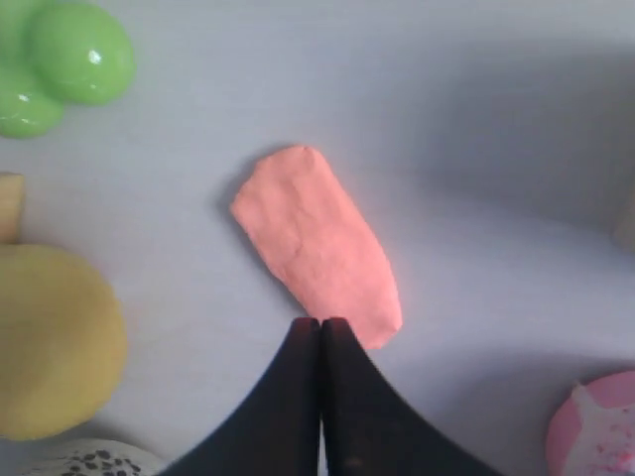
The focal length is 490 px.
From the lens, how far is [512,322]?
182 mm

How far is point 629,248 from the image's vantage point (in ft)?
0.512

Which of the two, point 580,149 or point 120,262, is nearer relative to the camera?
point 580,149

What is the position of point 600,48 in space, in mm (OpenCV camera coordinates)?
(89, -53, 154)

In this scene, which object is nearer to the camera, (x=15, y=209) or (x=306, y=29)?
(x=306, y=29)

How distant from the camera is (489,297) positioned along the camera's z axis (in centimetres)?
18.1

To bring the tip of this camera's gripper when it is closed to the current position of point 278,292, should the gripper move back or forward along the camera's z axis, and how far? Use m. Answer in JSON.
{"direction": "forward", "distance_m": 0.073}

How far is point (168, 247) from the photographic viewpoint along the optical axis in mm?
195

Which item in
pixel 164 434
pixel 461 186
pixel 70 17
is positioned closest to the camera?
pixel 70 17

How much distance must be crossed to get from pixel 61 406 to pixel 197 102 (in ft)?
0.368

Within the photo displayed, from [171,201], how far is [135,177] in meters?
0.016

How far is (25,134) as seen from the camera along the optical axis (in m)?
0.169

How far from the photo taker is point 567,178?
165 mm

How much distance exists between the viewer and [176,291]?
0.657ft

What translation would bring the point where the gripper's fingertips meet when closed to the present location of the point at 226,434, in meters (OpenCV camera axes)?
(-0.014, -0.003, -0.050)

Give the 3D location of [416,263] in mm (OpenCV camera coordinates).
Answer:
(37, 17, 182)

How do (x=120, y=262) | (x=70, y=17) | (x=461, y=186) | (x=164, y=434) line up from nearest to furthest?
1. (x=70, y=17)
2. (x=461, y=186)
3. (x=120, y=262)
4. (x=164, y=434)

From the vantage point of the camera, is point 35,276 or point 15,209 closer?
point 35,276

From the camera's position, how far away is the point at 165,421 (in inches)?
8.63

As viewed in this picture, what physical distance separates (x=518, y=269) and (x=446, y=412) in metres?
0.065

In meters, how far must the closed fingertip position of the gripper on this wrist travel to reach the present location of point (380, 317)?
0.062

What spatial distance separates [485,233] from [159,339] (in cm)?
13.9

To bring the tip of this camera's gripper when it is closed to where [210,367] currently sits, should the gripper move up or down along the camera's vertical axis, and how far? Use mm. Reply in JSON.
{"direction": "down", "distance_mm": 29}

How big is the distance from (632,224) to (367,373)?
0.115 meters

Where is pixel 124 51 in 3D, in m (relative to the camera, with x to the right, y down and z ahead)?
(-0.061, -0.053, 0.157)

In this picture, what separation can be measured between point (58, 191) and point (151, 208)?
0.127 ft

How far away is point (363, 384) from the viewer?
3.39 inches
